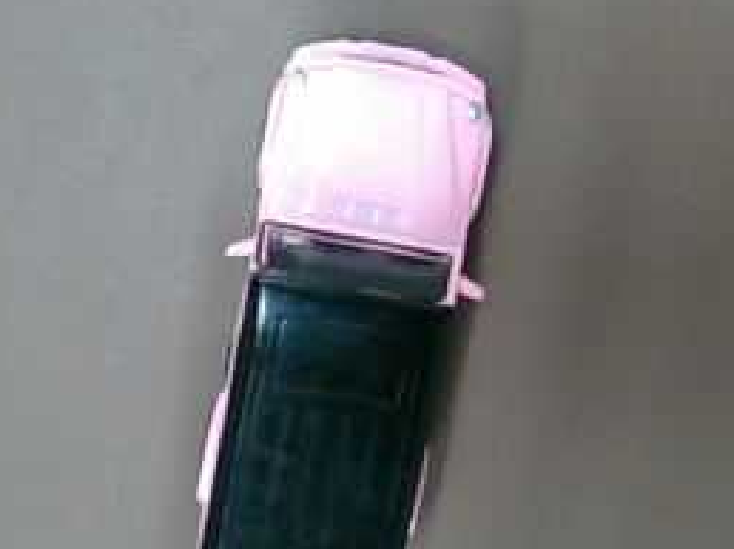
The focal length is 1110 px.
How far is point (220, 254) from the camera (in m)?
0.272
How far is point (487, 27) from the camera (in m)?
0.267
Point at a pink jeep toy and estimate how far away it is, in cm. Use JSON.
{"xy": [374, 149], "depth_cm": 24.6}
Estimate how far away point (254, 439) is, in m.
0.234
